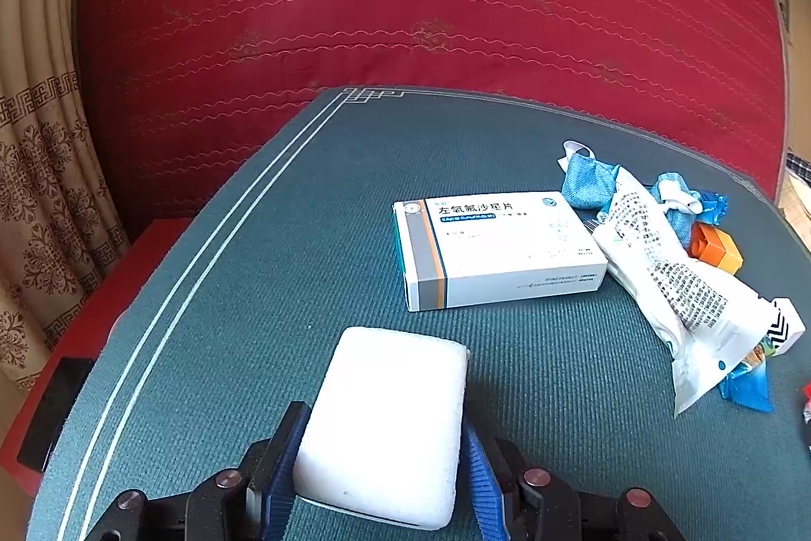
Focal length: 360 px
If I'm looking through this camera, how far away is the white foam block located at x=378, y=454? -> Somewhere near 9.2 cm.
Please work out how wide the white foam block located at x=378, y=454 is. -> 4.3 cm
